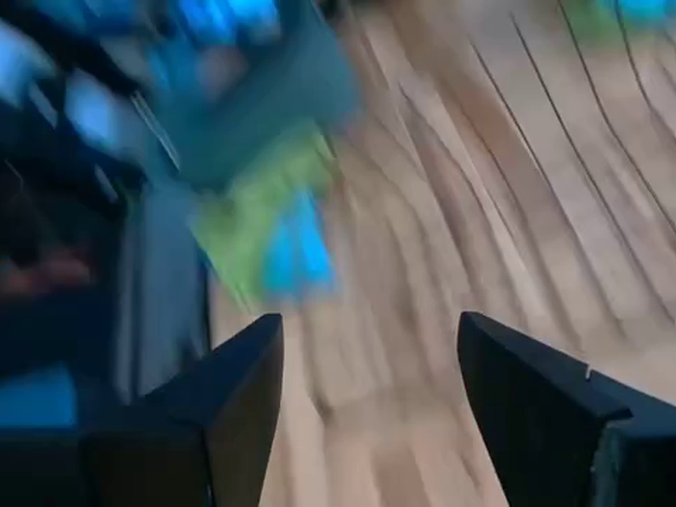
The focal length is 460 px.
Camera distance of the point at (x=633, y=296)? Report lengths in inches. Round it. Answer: 12 inches
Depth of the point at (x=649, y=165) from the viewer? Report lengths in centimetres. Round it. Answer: 33 centimetres
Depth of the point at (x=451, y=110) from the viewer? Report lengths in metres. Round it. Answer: 0.46 metres
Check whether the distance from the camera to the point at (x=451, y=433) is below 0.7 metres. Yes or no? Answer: yes
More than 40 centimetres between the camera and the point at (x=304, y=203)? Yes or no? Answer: yes
